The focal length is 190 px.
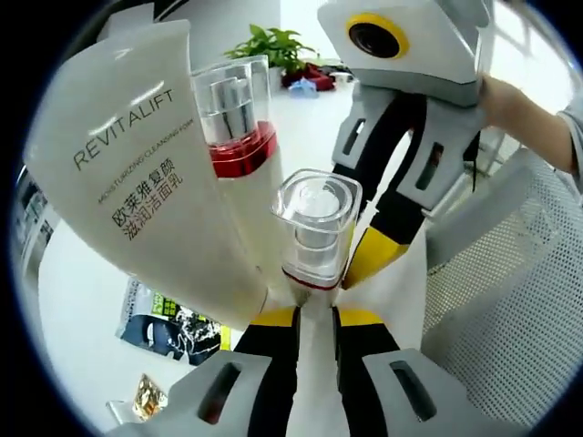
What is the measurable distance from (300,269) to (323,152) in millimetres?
277

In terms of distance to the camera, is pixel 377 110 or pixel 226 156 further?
pixel 377 110

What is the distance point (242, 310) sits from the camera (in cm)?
9.7

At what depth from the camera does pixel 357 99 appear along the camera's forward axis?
10.5cm

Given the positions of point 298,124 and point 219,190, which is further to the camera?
point 298,124

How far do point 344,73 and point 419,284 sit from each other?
3.683 ft

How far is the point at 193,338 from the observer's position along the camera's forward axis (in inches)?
4.98

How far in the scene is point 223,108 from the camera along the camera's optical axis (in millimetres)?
59

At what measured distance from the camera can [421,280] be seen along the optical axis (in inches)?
6.51

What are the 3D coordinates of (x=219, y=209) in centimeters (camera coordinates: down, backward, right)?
(-0.5, -6.4, -3.3)

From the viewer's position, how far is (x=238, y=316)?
95mm

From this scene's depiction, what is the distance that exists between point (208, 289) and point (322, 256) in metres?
0.048

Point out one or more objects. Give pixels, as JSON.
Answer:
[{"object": "white REVITALIFT tube", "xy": [146, 173]}, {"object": "clear-capped bottle", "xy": [314, 228]}]

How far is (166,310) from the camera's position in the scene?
138 millimetres

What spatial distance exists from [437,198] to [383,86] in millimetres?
73

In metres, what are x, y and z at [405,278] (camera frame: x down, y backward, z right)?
(0.053, -0.169, 0.094)

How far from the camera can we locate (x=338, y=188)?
71 mm

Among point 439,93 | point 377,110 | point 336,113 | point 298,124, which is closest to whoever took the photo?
point 439,93
